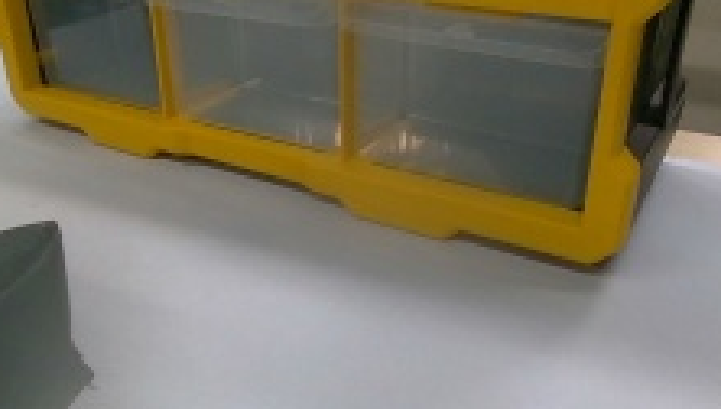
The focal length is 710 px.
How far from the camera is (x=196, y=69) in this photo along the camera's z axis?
1.276ft

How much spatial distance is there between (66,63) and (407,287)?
281 mm

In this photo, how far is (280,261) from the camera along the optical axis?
31.7 centimetres

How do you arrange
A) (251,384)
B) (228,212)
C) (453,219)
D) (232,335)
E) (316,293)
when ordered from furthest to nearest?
1. (228,212)
2. (453,219)
3. (316,293)
4. (232,335)
5. (251,384)

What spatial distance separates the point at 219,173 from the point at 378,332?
6.55 inches

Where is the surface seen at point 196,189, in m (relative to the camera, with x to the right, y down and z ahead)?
(-0.089, -0.008, 0.381)

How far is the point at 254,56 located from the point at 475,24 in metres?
0.127

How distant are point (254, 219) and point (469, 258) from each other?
0.108 metres

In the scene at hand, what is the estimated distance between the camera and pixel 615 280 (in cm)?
30.5

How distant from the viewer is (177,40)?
387 millimetres

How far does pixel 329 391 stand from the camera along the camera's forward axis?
0.797 ft

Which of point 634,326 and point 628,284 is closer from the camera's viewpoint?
point 634,326

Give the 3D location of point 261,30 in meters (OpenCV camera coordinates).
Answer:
(-0.050, -0.088, 0.356)

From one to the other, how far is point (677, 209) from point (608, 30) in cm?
13.6

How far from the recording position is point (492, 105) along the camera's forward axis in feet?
1.017

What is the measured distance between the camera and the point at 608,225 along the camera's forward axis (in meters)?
0.291

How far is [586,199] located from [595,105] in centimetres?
3.9

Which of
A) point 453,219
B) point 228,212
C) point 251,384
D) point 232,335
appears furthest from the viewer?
point 228,212

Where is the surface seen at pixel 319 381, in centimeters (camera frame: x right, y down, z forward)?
(-1.4, 6.2, 24.7)

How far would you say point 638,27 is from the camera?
0.257m

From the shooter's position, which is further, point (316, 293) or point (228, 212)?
point (228, 212)

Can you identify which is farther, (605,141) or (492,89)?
(492,89)

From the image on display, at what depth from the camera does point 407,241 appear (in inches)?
13.10
